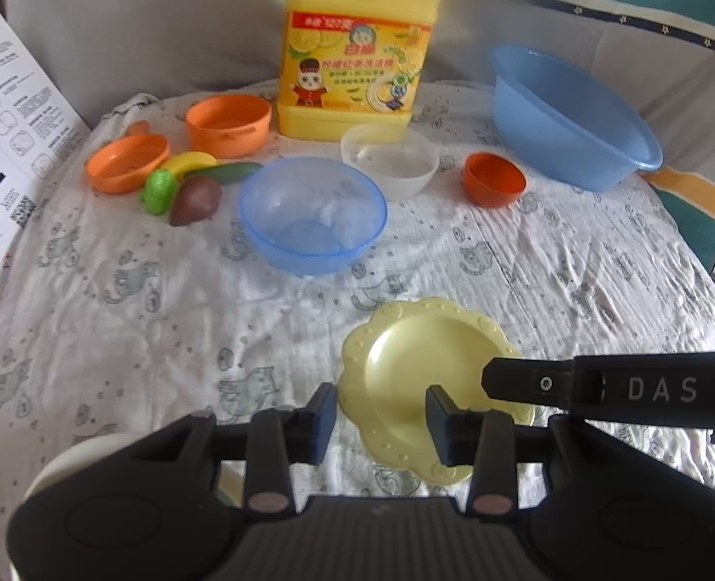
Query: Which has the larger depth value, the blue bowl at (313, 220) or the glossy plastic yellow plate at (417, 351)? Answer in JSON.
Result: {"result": "blue bowl"}
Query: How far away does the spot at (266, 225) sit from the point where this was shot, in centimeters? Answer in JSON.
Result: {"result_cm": 27.9}
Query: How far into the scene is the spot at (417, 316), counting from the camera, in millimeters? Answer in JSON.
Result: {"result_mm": 183}
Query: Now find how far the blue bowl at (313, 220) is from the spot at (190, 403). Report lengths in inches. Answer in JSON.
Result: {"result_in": 6.9}
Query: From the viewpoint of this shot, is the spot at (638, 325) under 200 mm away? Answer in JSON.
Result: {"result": false}
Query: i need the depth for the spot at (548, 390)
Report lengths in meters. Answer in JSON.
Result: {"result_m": 0.105}
